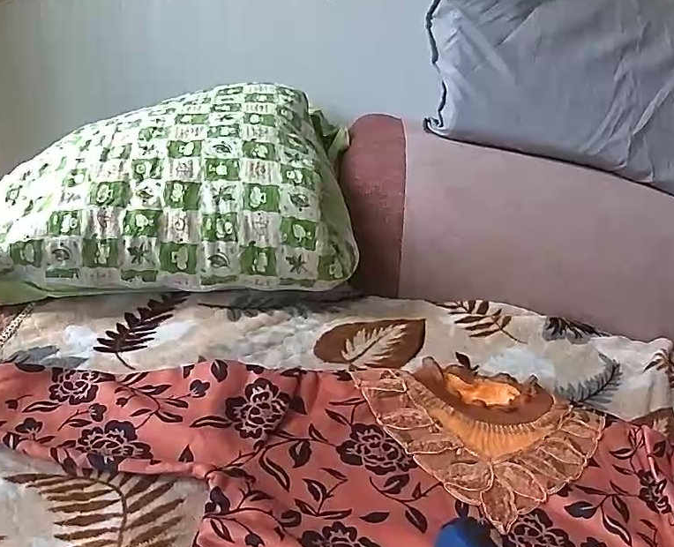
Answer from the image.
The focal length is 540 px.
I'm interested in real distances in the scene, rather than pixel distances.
A straight line from pixel (x=80, y=183) to pixel (x=74, y=333) would be 19.1 cm long.
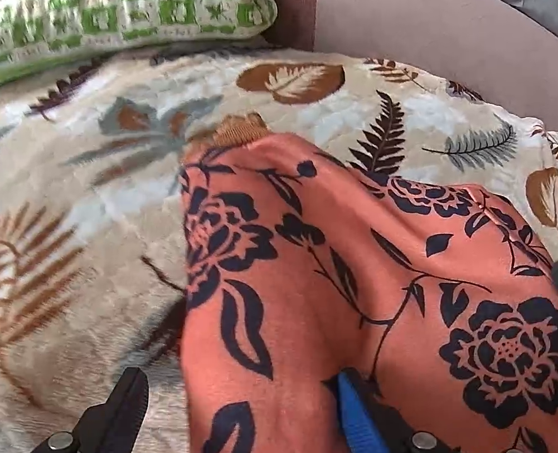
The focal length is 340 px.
A straight line from pixel (x=252, y=70) to pixel (x=459, y=398) would be 38.4 cm long.
